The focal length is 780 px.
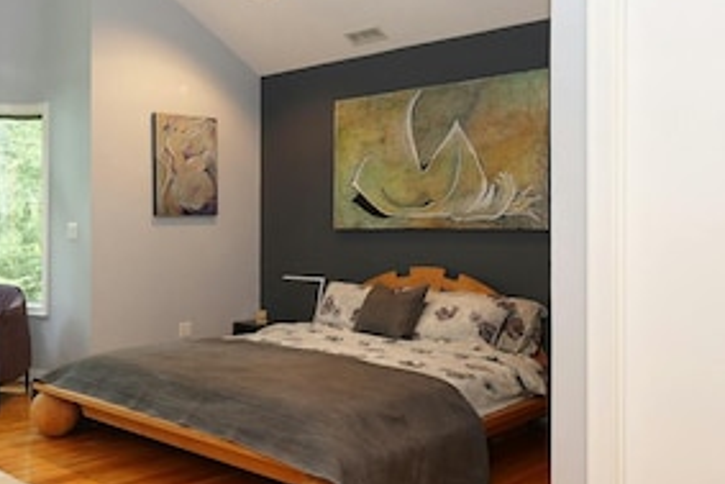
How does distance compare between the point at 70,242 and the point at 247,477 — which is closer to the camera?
the point at 247,477

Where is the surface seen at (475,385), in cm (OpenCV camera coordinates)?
(52, 70, 398)

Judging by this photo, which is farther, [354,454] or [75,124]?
[75,124]

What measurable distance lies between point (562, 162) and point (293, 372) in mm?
1622

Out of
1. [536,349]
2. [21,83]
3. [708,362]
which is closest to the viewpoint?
[708,362]

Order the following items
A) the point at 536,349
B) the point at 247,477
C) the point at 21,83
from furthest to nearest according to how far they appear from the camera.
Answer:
the point at 21,83 > the point at 536,349 > the point at 247,477

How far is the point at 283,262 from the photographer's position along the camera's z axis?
6.49m

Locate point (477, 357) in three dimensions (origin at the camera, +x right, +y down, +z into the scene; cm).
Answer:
(59, 62, 440)

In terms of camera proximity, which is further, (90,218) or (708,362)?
(90,218)

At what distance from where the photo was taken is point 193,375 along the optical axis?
375 cm

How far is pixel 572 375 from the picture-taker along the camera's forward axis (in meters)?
2.92

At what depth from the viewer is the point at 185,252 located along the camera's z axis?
6.01 metres

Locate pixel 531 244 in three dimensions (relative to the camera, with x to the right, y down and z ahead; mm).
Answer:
(1017, 11, 5170)

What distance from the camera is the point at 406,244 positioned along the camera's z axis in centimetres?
577

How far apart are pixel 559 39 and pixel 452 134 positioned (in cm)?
254

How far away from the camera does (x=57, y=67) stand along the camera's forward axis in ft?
18.5

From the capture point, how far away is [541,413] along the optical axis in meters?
4.51

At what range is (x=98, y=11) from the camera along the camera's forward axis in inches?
212

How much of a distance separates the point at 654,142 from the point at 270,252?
4153 millimetres

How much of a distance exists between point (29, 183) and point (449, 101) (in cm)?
323

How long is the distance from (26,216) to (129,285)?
3.42 ft

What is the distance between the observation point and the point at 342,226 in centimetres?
608

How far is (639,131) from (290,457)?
173 cm
